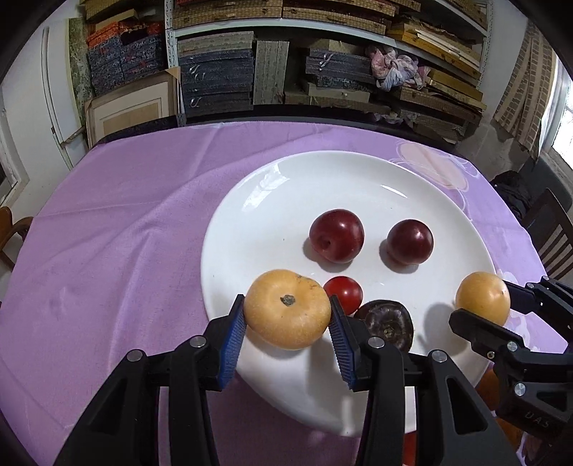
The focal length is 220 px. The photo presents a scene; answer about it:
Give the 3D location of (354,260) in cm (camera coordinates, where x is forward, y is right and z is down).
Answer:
(18.1, 5.6, 1.3)

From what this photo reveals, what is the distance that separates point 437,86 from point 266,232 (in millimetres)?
1365

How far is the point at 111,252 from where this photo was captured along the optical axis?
17.3cm

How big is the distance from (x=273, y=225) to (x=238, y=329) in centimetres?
10.8

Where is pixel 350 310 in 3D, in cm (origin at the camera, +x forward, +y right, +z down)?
(13.3, 4.0, 4.2)

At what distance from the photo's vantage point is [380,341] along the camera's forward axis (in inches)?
2.99

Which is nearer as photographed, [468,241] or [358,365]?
[358,365]

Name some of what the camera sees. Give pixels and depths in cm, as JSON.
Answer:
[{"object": "blackish-purple fruit", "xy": [389, 322], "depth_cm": 12.3}, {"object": "white plate", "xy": [321, 179], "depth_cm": 22.5}, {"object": "small red tomato", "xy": [344, 293], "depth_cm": 13.5}]

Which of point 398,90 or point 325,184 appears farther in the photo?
point 398,90

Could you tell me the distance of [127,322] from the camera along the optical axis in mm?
127

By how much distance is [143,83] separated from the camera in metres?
0.727

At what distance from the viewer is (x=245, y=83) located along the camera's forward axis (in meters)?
0.921

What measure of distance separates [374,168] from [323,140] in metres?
0.134

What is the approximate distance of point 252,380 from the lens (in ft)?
0.315

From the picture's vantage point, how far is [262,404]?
0.374 feet

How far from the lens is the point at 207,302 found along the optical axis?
0.119 meters

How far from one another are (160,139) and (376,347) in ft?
1.467

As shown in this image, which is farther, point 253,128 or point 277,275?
point 253,128
